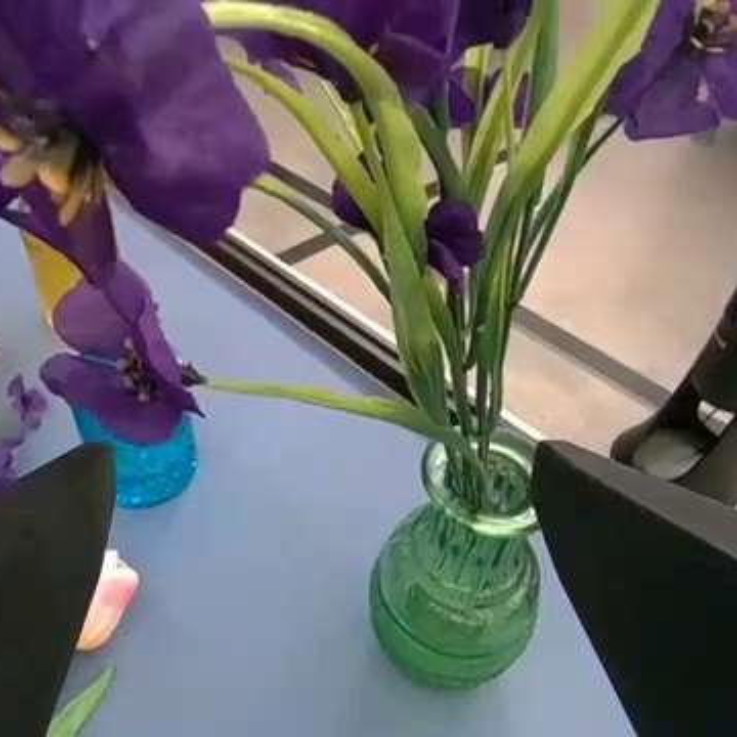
the green vase @ (455, 574) in-plane fingertip correction (centimeters; use signs: + is right and up): [5.8, -11.1]
vertical end effector jog to the long leaf @ (78, 707) in wrist frame (centimeters; count up as positive): -20.1
sensor-to-blue vase @ (154, 467) distance (centimeters): 37.2
hand lateral shift for the blue vase @ (154, 467) (centimeters; positive means right): -7.9
the long leaf @ (78, 707) forward distance from tips along the gripper's axis (centimeters): 13.4
